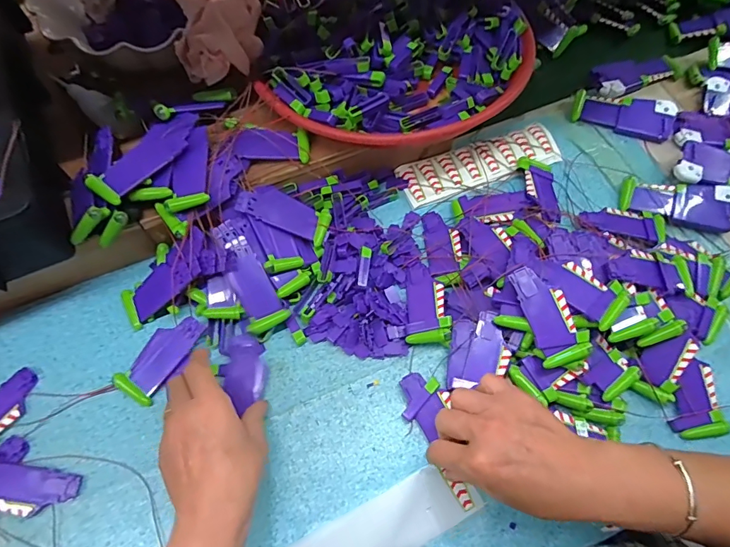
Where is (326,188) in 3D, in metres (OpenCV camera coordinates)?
(-0.041, -0.091, 0.472)

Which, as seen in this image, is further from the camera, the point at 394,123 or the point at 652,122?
the point at 652,122

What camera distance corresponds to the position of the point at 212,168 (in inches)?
16.60

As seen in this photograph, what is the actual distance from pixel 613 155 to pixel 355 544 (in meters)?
0.515

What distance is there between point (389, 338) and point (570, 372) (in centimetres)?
16.9

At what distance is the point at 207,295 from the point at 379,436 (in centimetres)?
21.7

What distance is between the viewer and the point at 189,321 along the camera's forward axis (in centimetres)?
42.1

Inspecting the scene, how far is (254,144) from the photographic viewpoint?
439mm

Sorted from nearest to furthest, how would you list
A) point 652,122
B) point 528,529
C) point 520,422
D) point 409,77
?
1. point 520,422
2. point 528,529
3. point 409,77
4. point 652,122

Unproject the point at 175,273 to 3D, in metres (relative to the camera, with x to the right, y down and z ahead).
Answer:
(-0.179, 0.001, 0.416)

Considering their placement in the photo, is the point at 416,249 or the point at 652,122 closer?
the point at 416,249

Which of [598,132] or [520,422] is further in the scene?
[598,132]

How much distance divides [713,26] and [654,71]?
13.7 centimetres

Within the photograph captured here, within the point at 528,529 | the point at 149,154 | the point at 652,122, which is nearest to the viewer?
the point at 528,529

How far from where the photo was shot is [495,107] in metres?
0.437

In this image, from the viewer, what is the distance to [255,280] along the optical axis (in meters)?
0.414

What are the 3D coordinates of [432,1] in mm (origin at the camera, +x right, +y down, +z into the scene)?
(78, -309, 505)

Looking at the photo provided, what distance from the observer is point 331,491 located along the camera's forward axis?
36.5cm

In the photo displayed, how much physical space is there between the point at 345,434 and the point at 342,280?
0.148 m

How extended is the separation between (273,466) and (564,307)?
0.295 metres

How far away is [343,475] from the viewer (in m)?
0.370

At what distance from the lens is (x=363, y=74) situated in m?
0.455

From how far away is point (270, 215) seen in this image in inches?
16.95
